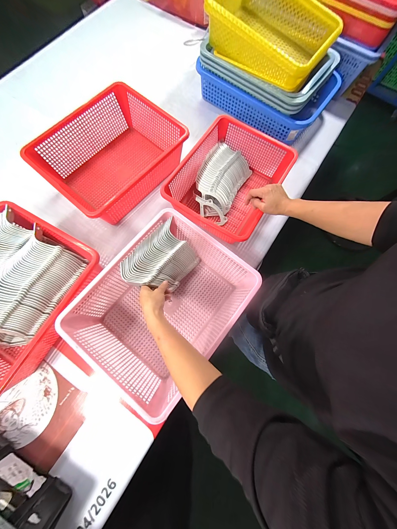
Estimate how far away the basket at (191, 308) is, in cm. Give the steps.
Edge pixels: (213, 238), (101, 380)
Real size ≈ 46.6 cm
Apparent size = √((213 - 101)² + (380 - 238)²) = 181 px
Focal length ≈ 180 px
Depth = focal length · real size / apparent size = 180 · 46.6 / 181 = 46.3 cm
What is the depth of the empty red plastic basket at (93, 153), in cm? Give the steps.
Edge pixels: (151, 102), (60, 193)
Real size ≈ 40.9 cm
Apparent size = √((151 - 60)² + (193 - 102)²) = 129 px
Depth = focal length · real size / apparent size = 180 · 40.9 / 129 = 57.1 cm
